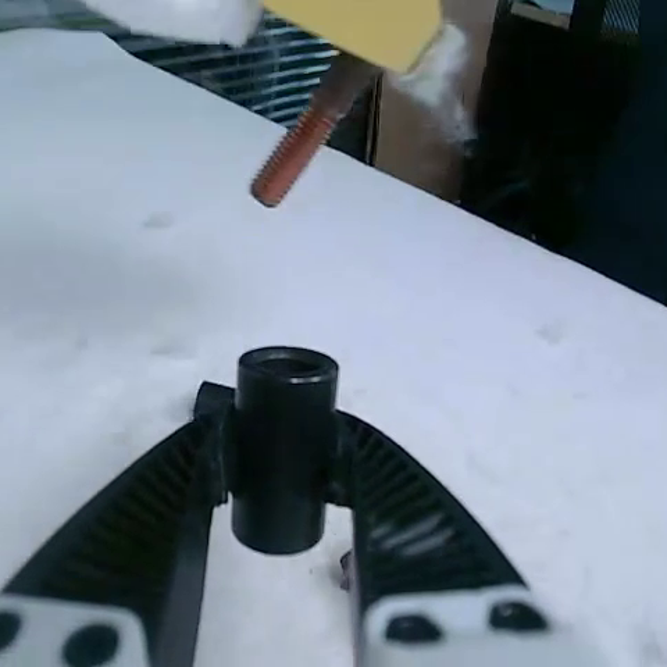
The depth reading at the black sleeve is 12cm.
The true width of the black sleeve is 2cm.
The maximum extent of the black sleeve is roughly 4cm.
